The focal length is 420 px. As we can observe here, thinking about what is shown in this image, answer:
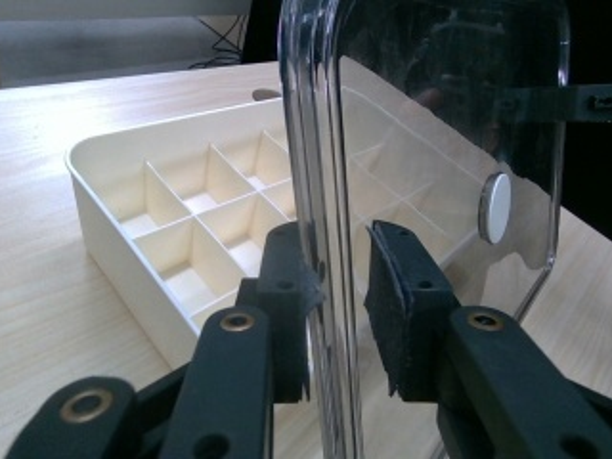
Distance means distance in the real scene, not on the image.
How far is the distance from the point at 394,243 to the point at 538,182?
10.87 inches

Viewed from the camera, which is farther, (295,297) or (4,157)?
(4,157)

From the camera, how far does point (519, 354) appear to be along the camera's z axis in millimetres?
62

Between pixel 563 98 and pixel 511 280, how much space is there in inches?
5.18

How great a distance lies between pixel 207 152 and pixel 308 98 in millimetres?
279

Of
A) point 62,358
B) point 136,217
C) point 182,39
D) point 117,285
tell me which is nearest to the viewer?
point 62,358

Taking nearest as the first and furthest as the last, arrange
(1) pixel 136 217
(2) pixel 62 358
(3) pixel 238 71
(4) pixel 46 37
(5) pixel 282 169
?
(2) pixel 62 358 → (1) pixel 136 217 → (5) pixel 282 169 → (3) pixel 238 71 → (4) pixel 46 37

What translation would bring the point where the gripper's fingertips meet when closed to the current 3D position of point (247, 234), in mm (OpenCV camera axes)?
(-55, -4, 221)

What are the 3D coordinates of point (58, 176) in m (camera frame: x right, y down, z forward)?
(-0.199, -0.042, 0.328)

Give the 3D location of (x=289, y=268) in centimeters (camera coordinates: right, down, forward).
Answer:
(-0.3, 0.8, 8.6)

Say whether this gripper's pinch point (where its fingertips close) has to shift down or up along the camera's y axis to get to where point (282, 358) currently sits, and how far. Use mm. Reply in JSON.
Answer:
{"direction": "down", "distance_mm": 17}

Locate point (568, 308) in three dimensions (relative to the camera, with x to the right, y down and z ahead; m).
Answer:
(0.263, 0.080, 0.418)

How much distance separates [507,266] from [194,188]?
0.250m

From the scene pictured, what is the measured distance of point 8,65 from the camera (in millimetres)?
1428

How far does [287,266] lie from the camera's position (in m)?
0.086

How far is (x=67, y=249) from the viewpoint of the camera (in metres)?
0.285

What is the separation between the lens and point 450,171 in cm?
21.4

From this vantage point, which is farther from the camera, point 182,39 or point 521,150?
point 182,39

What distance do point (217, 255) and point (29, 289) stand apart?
0.390 ft

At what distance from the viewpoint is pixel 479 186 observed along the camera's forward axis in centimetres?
24.9

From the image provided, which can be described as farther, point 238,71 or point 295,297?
point 238,71

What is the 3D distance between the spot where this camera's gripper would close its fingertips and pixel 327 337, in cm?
2.9

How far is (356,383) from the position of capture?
0.309 ft

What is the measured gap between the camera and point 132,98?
1.424ft

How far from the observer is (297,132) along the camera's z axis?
0.256ft

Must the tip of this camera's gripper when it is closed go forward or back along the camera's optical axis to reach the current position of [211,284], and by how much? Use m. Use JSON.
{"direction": "forward", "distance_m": 0.177}

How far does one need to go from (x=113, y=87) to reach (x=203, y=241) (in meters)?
0.265
